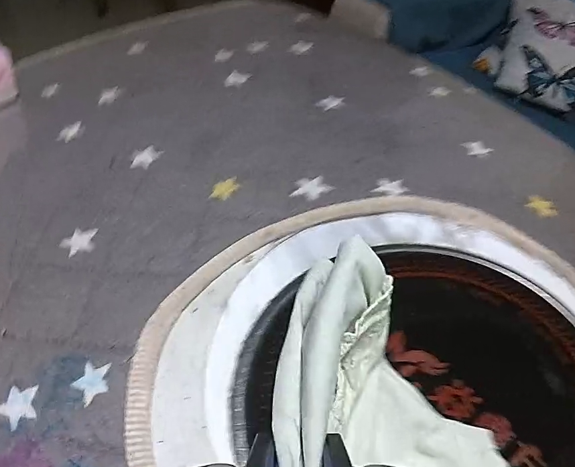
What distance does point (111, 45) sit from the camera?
0.55 meters

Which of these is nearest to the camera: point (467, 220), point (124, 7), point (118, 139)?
point (467, 220)

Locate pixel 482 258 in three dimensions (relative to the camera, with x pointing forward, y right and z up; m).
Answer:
(0.326, 0.135, -0.014)

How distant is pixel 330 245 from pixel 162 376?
0.14 metres

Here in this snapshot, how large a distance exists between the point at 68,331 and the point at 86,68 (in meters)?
0.36

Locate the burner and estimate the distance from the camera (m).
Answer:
(498, 345), 0.272 m

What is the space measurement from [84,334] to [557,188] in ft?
1.29

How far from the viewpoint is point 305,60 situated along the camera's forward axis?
0.53 m

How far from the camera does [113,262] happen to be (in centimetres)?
29.2

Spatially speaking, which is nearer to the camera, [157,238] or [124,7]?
[157,238]

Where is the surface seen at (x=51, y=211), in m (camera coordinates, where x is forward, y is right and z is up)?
(0.324, -0.166, 0.021)

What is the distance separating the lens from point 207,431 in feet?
0.72

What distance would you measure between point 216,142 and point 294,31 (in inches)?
11.27

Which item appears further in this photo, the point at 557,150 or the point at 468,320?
the point at 557,150

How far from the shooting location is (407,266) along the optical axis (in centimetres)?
31.2

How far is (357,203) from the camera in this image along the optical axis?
349 millimetres

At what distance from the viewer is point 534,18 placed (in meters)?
1.32

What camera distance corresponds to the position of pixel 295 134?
16.16 inches

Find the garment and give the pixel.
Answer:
(330, 331)
